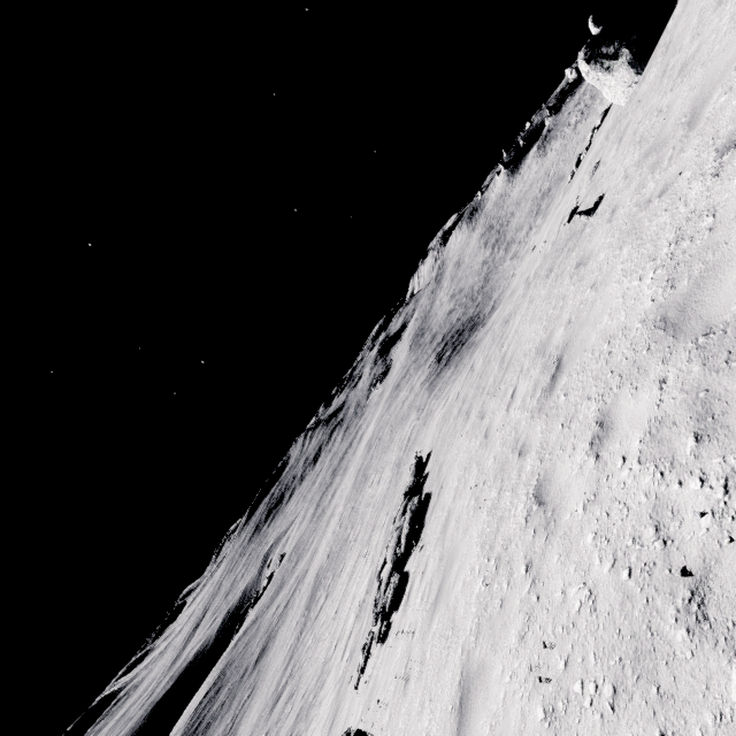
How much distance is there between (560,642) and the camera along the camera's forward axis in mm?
2676

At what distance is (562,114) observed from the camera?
79.4m

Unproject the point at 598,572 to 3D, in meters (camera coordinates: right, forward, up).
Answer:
(1.66, 2.65, -1.47)

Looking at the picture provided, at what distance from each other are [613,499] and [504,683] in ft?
5.96

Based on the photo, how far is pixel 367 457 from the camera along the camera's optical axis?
49250 mm

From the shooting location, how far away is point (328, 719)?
1711 centimetres

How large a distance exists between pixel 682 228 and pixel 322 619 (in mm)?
32680

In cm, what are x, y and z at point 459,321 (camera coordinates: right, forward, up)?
(1396, 5619, 711)

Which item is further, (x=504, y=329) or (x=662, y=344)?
(x=504, y=329)

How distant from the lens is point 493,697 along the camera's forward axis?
124 inches

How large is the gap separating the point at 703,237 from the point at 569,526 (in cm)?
301

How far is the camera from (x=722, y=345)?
2553 mm

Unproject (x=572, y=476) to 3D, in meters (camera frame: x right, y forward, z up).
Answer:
(2.06, 3.71, -1.10)

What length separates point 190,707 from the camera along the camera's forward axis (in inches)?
2290

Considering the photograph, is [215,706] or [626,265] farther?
[215,706]

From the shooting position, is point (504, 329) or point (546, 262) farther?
point (504, 329)

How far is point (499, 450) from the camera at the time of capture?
671 centimetres

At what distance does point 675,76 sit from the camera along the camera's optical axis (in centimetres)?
773

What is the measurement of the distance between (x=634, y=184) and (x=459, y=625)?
7952 millimetres

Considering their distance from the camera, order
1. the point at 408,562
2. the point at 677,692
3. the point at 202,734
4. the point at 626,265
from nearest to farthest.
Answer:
1. the point at 677,692
2. the point at 626,265
3. the point at 408,562
4. the point at 202,734

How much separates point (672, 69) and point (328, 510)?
73.6 m

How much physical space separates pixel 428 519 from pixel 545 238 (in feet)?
67.6

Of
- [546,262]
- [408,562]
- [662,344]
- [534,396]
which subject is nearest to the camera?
[662,344]
